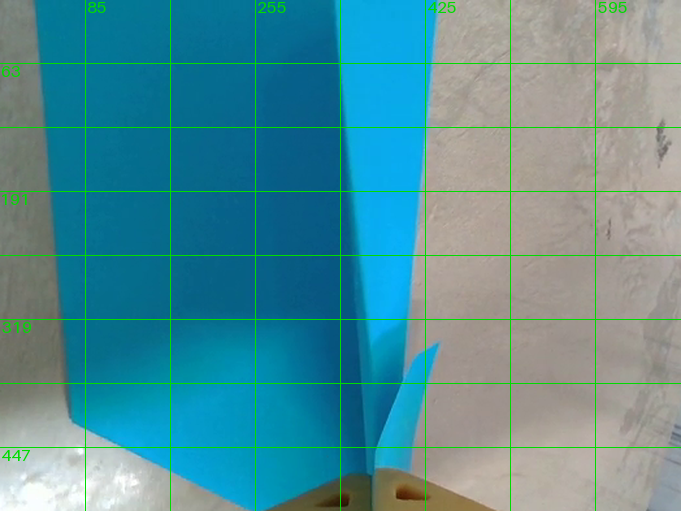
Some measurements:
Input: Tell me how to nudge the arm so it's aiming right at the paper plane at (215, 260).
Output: 3 cm to the left / 3 cm up
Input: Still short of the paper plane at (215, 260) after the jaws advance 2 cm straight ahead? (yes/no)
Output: Yes
